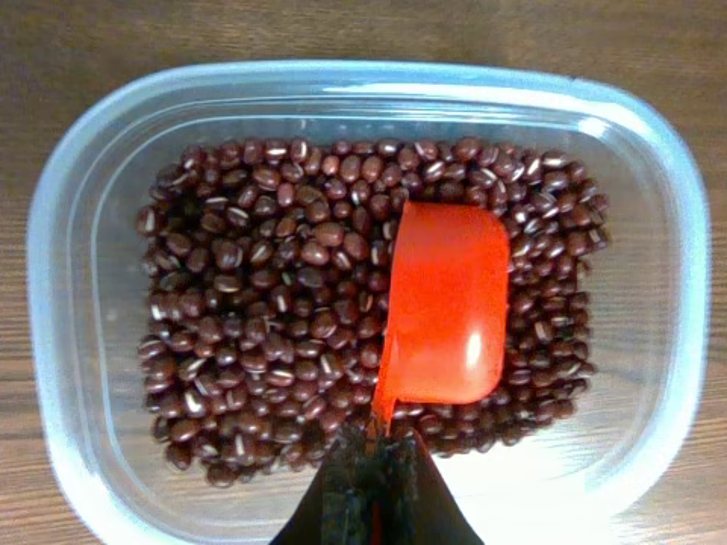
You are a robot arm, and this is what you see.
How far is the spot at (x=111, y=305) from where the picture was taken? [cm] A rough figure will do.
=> 17 centimeters.
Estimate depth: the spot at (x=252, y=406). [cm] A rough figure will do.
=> 13 centimeters.
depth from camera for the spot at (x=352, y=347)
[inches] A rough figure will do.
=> 5 inches.
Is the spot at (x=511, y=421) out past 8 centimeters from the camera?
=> Yes.
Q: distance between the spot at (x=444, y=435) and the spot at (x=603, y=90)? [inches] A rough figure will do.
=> 6 inches.
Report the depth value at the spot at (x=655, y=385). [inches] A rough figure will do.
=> 8 inches.
